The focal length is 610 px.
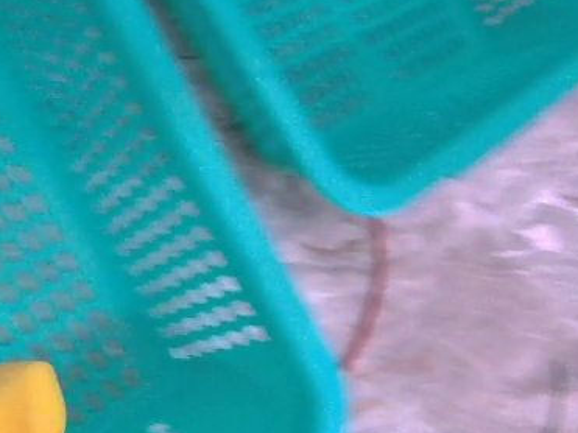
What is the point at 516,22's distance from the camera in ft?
1.282

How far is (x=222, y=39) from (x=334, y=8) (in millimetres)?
165

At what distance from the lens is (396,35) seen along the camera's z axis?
1.277ft

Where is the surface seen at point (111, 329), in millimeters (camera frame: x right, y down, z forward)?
(-80, 51, 294)

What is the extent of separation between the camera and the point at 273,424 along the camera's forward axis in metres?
0.232

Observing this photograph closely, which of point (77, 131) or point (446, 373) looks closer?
point (77, 131)

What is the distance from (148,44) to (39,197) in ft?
0.365

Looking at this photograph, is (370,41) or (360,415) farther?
(370,41)

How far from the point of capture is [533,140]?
0.426m

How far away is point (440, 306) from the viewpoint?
371mm

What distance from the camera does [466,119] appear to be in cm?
28.9

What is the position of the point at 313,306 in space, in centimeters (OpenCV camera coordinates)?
(1.4, 4.8, 33.9)

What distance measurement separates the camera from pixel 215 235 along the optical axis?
0.738 ft

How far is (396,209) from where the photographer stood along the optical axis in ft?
0.812

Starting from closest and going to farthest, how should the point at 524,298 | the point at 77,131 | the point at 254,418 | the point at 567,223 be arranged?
the point at 254,418
the point at 77,131
the point at 524,298
the point at 567,223

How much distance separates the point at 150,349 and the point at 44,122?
115mm

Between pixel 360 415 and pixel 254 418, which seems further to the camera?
pixel 360 415

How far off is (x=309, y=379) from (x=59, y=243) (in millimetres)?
139

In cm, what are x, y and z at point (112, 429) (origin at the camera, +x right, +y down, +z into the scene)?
(-7.6, 9.3, 28.6)

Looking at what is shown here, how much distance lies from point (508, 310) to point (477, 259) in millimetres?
40

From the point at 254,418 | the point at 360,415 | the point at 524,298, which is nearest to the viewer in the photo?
the point at 254,418

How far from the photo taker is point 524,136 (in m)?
0.424

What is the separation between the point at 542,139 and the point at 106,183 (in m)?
0.312
